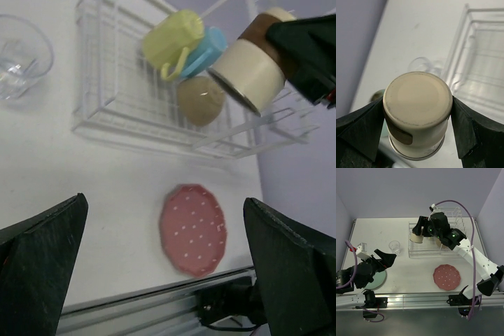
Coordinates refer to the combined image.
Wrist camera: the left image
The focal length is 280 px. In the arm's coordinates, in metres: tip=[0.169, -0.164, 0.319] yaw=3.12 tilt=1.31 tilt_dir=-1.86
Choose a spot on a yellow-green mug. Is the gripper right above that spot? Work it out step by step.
Yellow-green mug: at (171, 38)
Where the gripper would land: (6, 234)
Offset right in the image ≈ 0.176 m
Offset up in the image ≈ 0.360 m
Image right, in the arm's axes = (cos(yaw), sin(yaw)) = (cos(3.12), sin(3.12)) = (-1.000, 0.022)
Image up, in the arm's axes = (-sin(yaw), cos(yaw)) = (-0.022, -1.000)
Move = offset right × image right + offset up × image up = 0.176 × (-1.000, 0.022) + 0.360 × (-0.022, -1.000) = (-0.184, -0.356) m
Goal = tip + move = (0.169, -0.164) + (-0.184, -0.356) = (-0.015, -0.520) m
Distance to move = √((-0.184)² + (-0.356)²) = 0.401 m
Lined up (within 0.02 m)? 0.401 ≥ 0.02, so no
